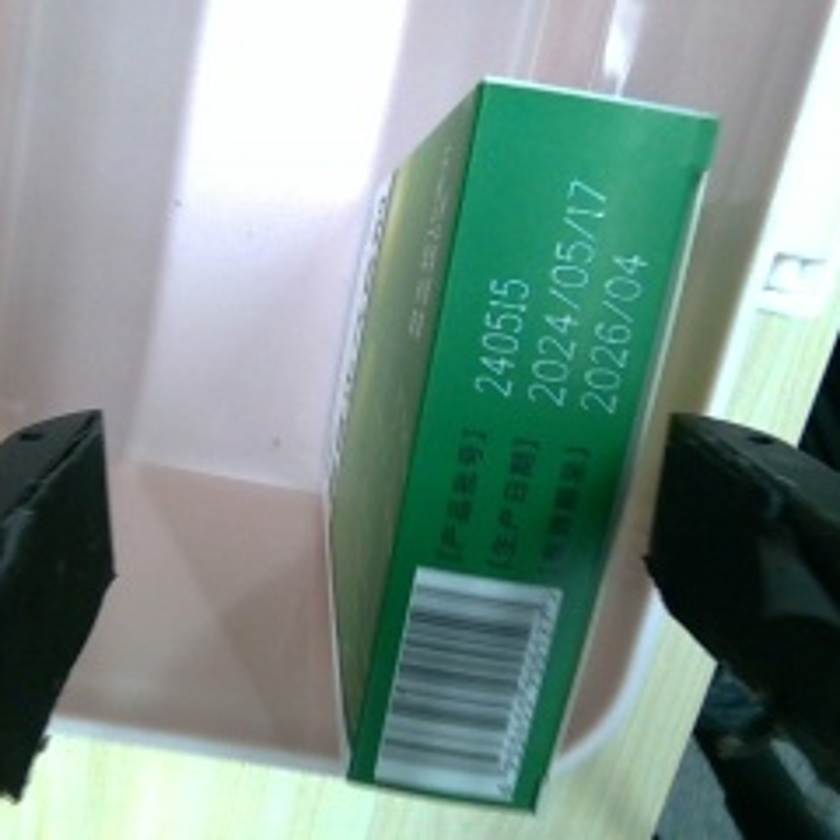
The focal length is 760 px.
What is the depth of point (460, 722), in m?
0.109
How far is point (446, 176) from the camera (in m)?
0.089
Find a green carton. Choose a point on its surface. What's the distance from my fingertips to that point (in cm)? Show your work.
Where the fingertips would meet: at (379, 470), depth ≈ 11.4 cm
Green carton: at (502, 474), depth ≈ 10.0 cm
Forward = object depth - fingertip depth = 10.0 - 11.4 = -1.4 cm
Right of the fingertips ≈ 1.5 cm
Down from the fingertips ≈ 0.0 cm
Straight-line distance = √(forward² + right² + down²) = √((-1.4)² + 1.5² + 0.0²) = 2.1 cm
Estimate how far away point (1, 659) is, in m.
0.068
